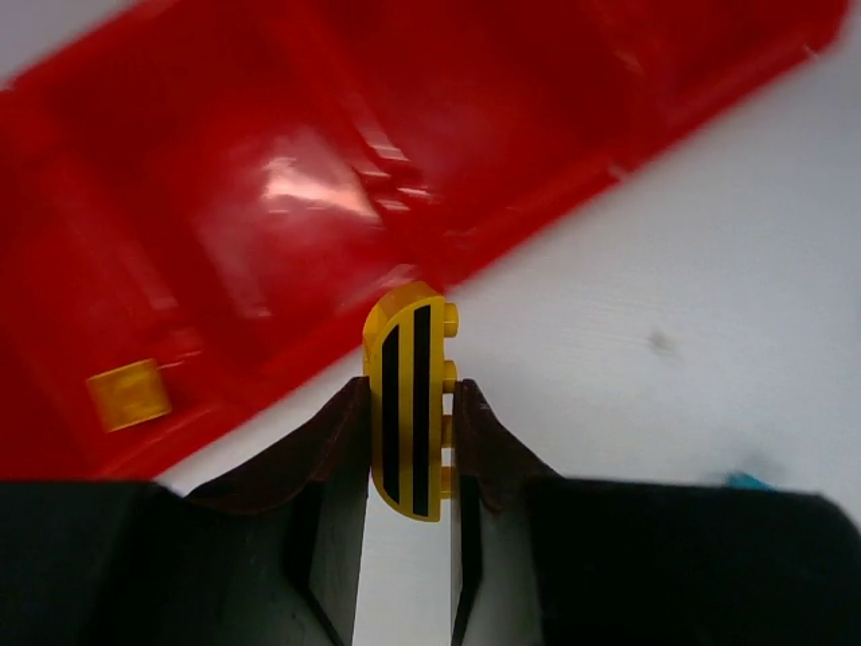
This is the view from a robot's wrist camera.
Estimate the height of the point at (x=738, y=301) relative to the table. about 0.0 cm
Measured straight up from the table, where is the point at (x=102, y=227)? about 7.8 cm
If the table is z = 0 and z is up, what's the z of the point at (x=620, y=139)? about 5.0 cm
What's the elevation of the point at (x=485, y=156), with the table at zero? about 0.0 cm
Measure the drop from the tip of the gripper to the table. about 15.9 cm
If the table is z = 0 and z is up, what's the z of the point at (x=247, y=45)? about 5.0 cm
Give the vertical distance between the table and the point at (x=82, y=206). about 7.9 cm
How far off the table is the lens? about 30.8 cm
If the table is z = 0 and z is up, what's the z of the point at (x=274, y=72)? about 2.0 cm
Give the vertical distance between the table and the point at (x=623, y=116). about 6.0 cm
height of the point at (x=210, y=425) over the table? about 4.4 cm
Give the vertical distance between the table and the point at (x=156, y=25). about 7.5 cm
